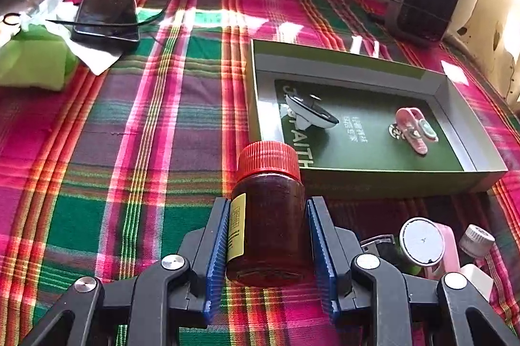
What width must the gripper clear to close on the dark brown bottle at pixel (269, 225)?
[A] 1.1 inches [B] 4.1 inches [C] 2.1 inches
[A]

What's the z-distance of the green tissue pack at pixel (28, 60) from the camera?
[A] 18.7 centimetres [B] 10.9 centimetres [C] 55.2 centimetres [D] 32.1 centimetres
[A]

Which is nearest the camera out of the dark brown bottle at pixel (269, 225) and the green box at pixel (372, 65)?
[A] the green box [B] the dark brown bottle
[B]

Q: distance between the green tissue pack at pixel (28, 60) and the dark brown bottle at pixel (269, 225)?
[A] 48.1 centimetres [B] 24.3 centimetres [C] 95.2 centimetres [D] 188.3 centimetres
[B]

